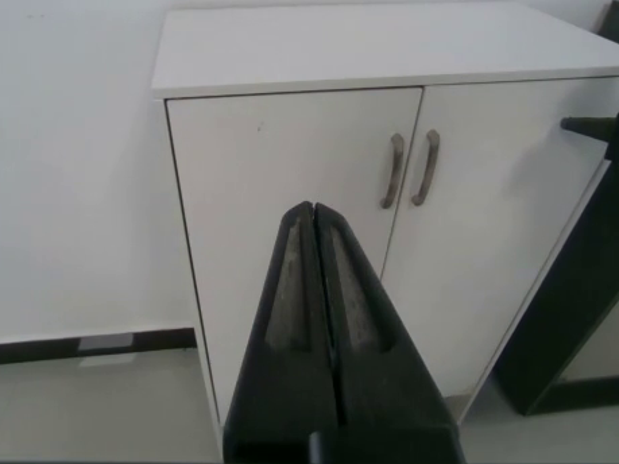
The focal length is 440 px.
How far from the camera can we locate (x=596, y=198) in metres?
0.775

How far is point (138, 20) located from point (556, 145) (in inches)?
23.65

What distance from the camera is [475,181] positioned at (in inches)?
23.15

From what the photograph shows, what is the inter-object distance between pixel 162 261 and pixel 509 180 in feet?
2.189

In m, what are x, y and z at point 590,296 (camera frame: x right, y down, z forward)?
(0.510, 0.117, 0.829)

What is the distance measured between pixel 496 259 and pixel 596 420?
2.112ft

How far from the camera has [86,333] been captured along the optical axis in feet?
3.268

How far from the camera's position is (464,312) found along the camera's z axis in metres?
0.780

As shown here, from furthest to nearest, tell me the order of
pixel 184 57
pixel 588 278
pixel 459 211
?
pixel 588 278 → pixel 459 211 → pixel 184 57

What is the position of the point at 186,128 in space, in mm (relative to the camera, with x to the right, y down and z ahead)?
(-128, -107, 446)

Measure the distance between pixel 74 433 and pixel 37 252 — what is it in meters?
0.402

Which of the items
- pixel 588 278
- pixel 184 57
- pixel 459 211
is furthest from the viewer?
pixel 588 278

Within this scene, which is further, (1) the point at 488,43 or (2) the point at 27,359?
(2) the point at 27,359

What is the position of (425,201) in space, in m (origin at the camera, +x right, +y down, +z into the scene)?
(0.152, -0.040, 0.593)

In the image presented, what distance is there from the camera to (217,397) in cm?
78.8

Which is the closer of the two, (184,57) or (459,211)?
(184,57)

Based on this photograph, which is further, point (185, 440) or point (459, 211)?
point (185, 440)

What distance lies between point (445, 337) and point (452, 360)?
0.092m

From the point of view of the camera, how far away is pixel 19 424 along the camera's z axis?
2.957 feet

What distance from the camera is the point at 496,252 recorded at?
694 mm

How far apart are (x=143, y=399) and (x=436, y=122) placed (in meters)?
0.864

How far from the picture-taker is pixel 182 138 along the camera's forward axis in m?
0.452

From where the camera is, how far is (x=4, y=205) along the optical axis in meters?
0.752
